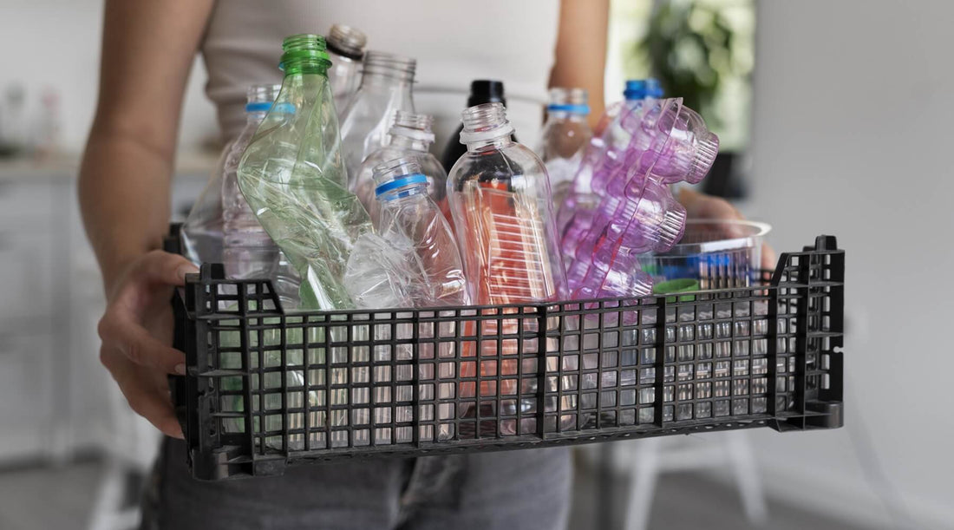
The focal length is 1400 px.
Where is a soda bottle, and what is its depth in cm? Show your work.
Pixel: (502, 244)
Edges: (499, 103), (505, 429)
Span in the image = sqrt((505 - 499)^2 + (429 - 103)^2) = 326 px
Real span: about 18.6 cm
Depth = focal length * real span / span in the image = 1400 * 18.6 / 326 = 79.9 cm
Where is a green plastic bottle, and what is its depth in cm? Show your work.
Pixel: (305, 178)
Edges: (290, 36), (321, 308)
Span in the image = sqrt((321 - 290)^2 + (308 - 36)^2) = 274 px
Real span: about 15.2 cm
Depth = focal length * real span / span in the image = 1400 * 15.2 / 274 = 77.7 cm
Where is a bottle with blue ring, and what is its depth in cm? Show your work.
Pixel: (564, 138)
Edges: (556, 206), (571, 88)
Span in the image = sqrt((571 - 556)^2 + (206 - 88)^2) = 119 px
Real span: about 8.5 cm
Depth = focal length * real span / span in the image = 1400 * 8.5 / 119 = 100.0 cm
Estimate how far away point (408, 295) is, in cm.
78.1
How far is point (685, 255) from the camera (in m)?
0.85
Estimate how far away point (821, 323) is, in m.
0.82
